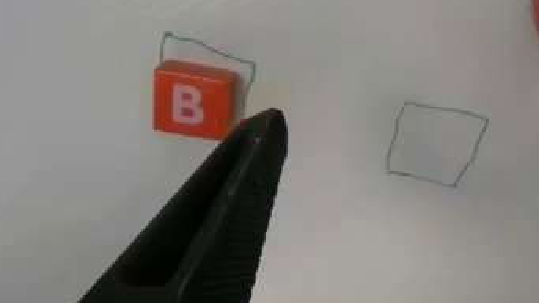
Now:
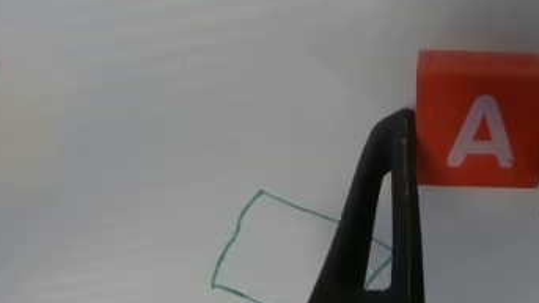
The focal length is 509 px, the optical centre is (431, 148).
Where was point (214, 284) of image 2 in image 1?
[388, 171]
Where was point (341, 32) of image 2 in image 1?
out of view
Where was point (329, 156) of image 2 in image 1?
[439, 69]
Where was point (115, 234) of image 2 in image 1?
[328, 152]
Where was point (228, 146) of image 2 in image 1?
[384, 78]
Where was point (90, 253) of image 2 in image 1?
[315, 168]
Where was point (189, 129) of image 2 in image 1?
[362, 74]
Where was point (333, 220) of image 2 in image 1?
[449, 108]
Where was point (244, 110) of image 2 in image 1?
[390, 55]
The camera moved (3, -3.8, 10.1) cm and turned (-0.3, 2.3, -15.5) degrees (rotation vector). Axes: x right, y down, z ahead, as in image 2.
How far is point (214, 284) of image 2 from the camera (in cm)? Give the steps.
Match in image 1: (388, 171)
Lens distortion: small
With the camera's turn undone = (388, 171) rotated by (0.3, -2.3, 15.5) degrees = (363, 153)
Disparity in x = 363 - 214 = 149 px
Pixels from centre = 363 - 431 = -68 px
Depth = (focal length * move right - pixels from centre * move ahead) / disparity = (509 * 3 - (-68) * 10.1) / 149 = (1527 - (-686.8)) / 149 = 2213.8 / 149 = 14.9 cm
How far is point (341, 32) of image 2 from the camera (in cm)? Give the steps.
Match in image 1: out of view, so can't triangulate
Estimated depth: about 11.6 cm
